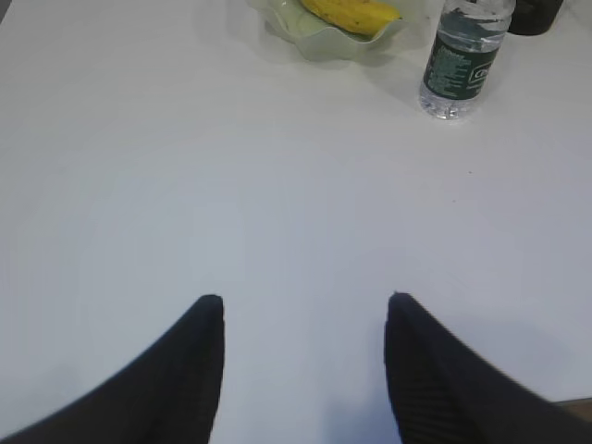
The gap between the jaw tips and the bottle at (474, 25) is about 14.3 inches.
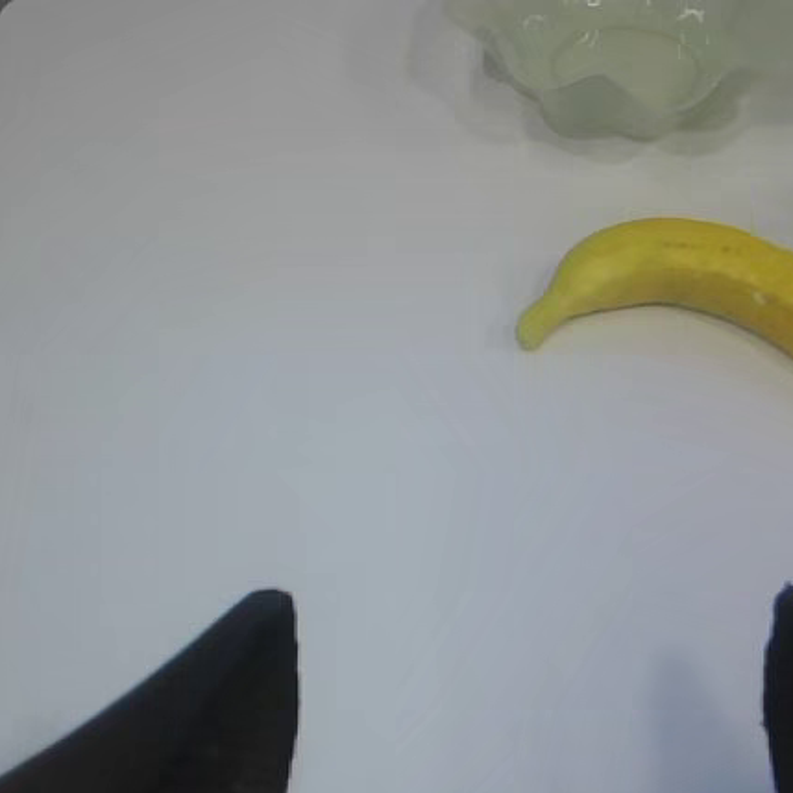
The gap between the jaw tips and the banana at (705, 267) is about 12.9 inches.
